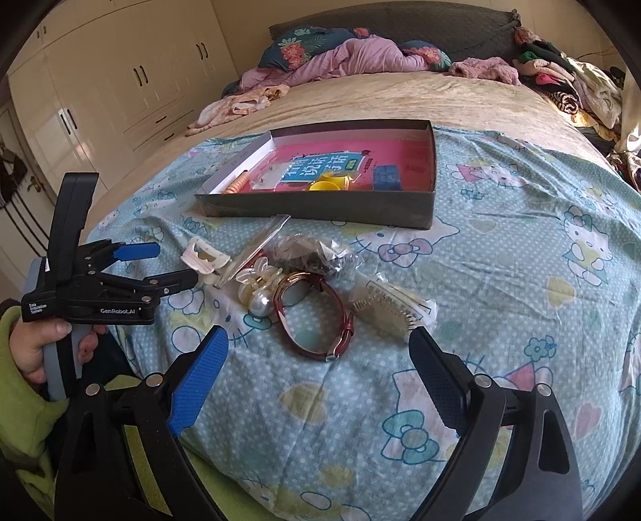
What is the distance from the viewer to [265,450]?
0.424 ft

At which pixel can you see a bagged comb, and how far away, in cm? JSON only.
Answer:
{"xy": [385, 307], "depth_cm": 16.4}

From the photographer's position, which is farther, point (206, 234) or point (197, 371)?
point (206, 234)

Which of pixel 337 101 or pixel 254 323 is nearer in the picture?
pixel 254 323

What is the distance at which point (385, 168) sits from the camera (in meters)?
0.251

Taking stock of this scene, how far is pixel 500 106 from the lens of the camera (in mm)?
476

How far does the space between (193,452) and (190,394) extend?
147mm

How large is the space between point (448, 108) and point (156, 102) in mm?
2391

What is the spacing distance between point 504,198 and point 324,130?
315 millimetres

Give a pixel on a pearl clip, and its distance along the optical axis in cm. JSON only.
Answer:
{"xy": [259, 287], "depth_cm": 19.7}

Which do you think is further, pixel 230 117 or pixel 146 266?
pixel 230 117

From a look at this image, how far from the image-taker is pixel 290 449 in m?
0.126

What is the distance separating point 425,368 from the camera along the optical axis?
0.092m

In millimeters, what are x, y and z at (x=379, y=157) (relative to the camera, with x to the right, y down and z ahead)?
(87, -151, 320)

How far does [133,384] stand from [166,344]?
6.1cm

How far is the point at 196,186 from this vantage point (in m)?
0.416

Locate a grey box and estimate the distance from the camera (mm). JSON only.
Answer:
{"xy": [321, 206], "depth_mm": 241}

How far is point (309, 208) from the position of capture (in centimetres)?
24.8

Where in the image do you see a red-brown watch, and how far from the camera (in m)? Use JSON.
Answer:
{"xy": [317, 317], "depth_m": 0.187}

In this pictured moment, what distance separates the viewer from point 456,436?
0.103 meters

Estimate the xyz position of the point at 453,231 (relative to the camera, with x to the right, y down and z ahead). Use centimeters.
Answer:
(12.6, -3.0, 20.3)
